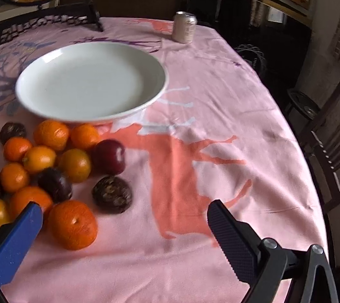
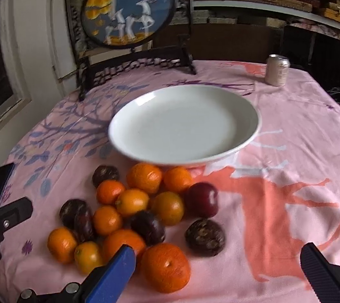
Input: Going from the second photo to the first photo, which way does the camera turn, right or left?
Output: Right.
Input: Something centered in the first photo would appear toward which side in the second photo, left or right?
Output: Right.
